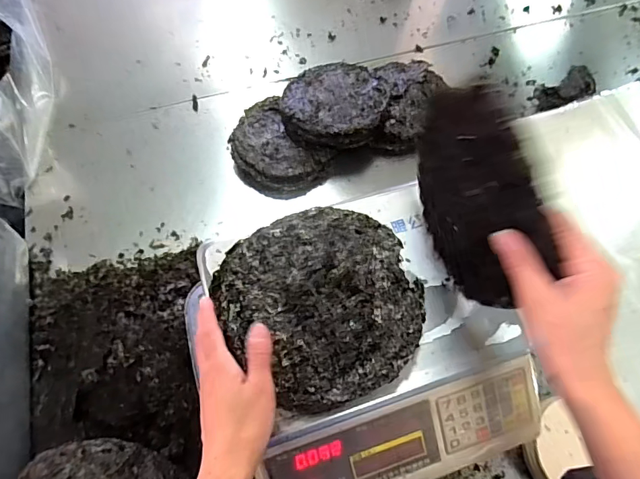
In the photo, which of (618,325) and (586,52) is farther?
(586,52)

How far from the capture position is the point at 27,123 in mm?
939

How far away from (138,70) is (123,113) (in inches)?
5.20

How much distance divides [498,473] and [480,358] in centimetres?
32.6

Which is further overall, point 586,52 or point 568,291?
point 586,52

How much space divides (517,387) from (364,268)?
0.748 feet

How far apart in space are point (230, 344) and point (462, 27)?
988 millimetres

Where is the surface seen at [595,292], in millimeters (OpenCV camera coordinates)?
(192, 37, 306)

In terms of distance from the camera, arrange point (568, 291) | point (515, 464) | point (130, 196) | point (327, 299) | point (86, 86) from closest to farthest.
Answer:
1. point (568, 291)
2. point (327, 299)
3. point (515, 464)
4. point (130, 196)
5. point (86, 86)

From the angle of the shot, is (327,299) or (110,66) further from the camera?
(110,66)

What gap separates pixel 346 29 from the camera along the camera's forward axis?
1.067 meters

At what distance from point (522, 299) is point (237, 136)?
682 mm

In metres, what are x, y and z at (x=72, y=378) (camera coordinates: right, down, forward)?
(-0.372, 0.209, 0.659)

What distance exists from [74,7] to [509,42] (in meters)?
1.090

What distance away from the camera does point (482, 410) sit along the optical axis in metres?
0.490

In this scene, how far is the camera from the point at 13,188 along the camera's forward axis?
0.853m

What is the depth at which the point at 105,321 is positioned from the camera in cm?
67.9

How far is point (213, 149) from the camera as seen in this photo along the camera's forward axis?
0.906m

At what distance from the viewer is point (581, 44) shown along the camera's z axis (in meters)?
1.063

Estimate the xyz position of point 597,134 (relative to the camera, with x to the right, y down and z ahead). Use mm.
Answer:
(565, -215, 895)

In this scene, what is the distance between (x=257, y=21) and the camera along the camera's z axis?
3.575 feet

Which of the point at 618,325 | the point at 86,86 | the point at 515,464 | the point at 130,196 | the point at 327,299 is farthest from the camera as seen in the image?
the point at 86,86

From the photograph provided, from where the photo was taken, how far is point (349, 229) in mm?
488
